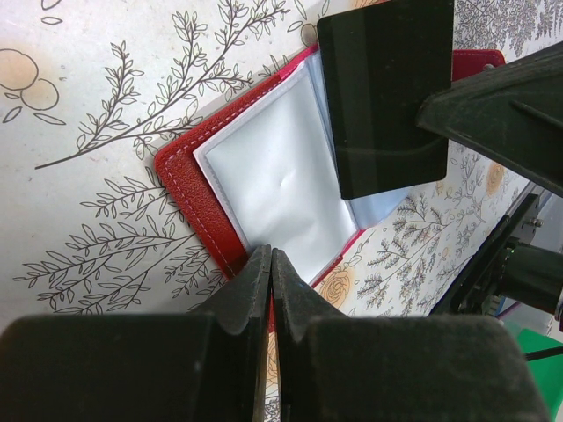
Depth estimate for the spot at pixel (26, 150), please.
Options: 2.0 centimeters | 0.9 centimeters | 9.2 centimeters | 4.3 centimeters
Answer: 9.2 centimeters
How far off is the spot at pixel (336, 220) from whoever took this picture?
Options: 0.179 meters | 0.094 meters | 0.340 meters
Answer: 0.179 meters
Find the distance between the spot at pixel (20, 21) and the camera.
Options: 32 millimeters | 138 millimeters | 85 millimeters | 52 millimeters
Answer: 85 millimeters
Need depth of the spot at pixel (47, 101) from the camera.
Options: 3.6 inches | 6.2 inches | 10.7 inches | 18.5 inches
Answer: 3.6 inches
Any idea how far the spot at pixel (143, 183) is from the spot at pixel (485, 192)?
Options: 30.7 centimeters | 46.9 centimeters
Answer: 30.7 centimeters
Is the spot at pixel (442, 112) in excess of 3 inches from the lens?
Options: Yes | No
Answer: Yes
